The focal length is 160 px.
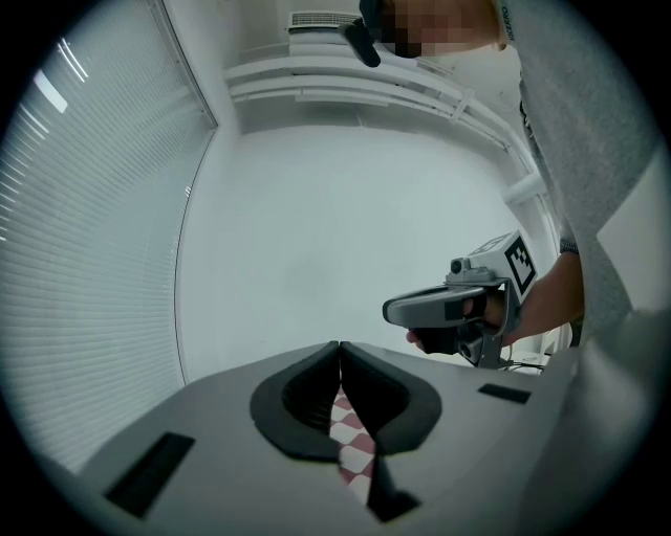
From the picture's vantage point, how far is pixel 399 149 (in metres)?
1.083

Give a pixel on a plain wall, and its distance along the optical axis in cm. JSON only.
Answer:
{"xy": [314, 242], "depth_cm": 86.4}

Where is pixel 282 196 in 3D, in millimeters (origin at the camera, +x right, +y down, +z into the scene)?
(-335, -428, 904)

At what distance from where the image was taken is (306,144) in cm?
100.7

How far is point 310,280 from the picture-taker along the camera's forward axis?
0.825 metres

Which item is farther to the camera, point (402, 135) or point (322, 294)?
point (402, 135)

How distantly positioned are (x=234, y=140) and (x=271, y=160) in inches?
16.20

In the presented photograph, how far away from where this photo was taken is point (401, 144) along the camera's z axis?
109.8cm

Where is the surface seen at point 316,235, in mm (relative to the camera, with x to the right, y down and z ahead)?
(-116, -171, 872)

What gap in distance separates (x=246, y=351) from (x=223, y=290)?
36.1 centimetres

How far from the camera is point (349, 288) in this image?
83.2 cm

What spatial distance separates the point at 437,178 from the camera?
3.474 feet

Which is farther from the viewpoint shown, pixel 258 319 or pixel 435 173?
pixel 435 173

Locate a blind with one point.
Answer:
(94, 262)

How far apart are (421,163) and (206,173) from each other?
5.036 ft

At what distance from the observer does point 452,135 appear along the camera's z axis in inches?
49.63

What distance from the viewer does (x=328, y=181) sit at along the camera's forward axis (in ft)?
3.118

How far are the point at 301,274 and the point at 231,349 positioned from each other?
0.585 metres
